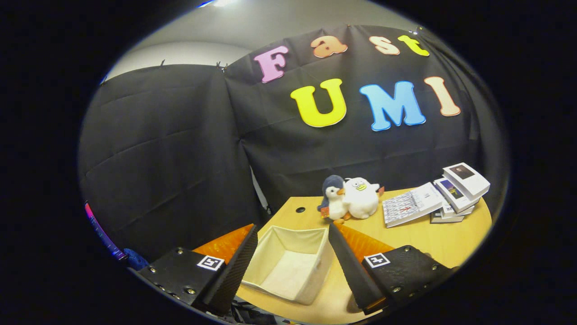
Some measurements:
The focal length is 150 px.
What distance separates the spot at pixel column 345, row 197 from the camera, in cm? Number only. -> 56.5
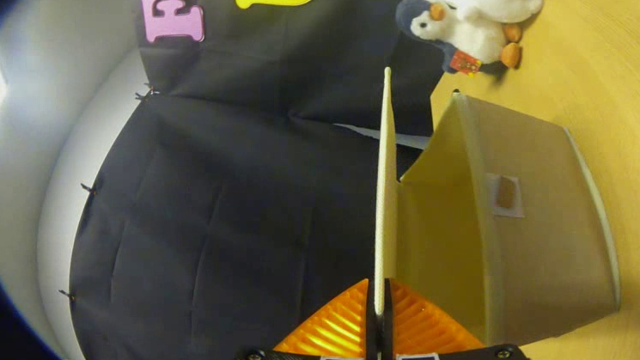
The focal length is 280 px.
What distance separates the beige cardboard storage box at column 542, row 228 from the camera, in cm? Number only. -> 16.8
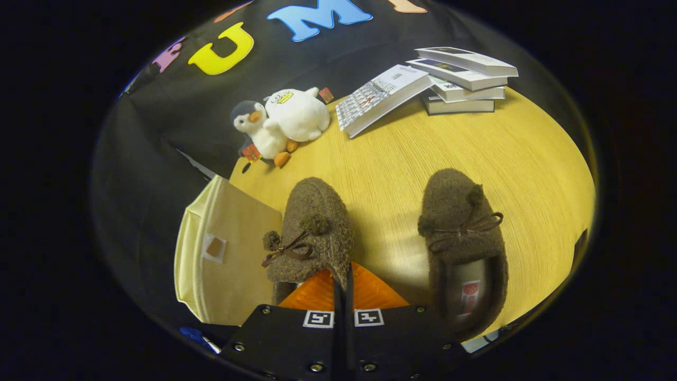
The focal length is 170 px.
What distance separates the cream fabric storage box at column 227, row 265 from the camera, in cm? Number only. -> 17.7
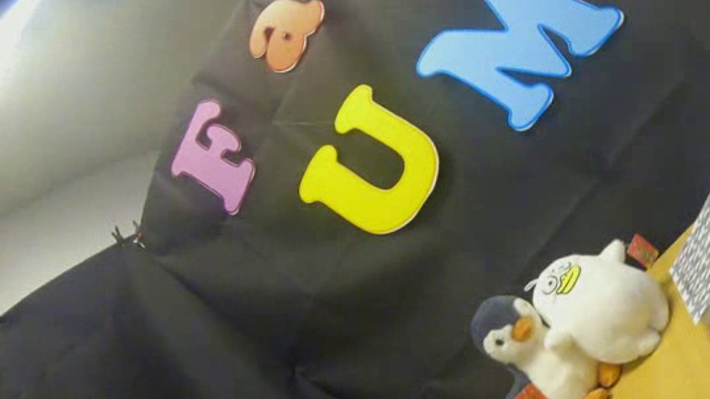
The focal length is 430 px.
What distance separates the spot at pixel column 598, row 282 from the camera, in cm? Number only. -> 47.7
